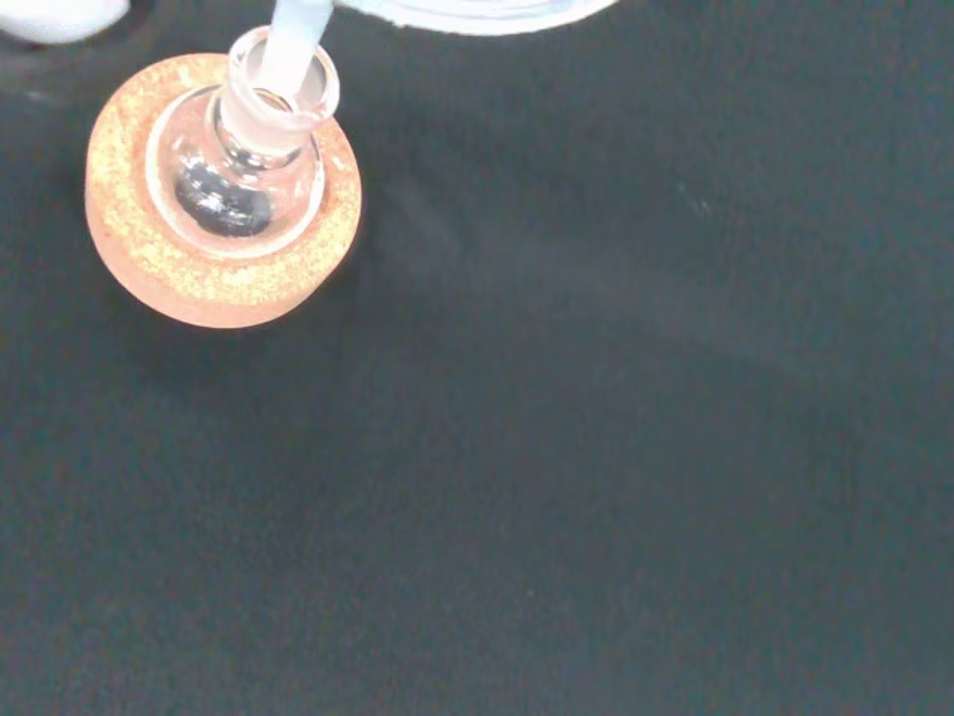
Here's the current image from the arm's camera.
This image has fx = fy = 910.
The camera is 28.9 centimeters above the table.
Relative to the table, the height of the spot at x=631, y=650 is 0.0 centimeters.
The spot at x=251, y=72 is 8.5 centimeters above the table.
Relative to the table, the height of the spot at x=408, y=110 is 0.0 centimeters.
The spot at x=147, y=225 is 2.9 centimeters above the table.
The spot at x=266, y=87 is 8.3 centimeters above the table.
